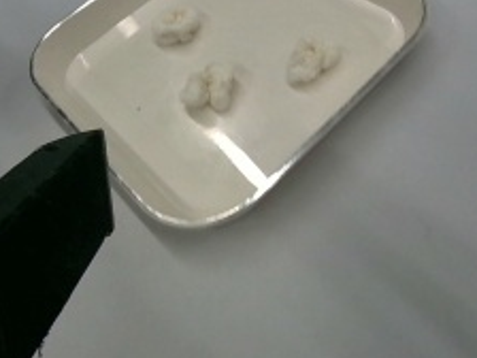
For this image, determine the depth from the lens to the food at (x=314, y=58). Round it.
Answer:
~8 inches
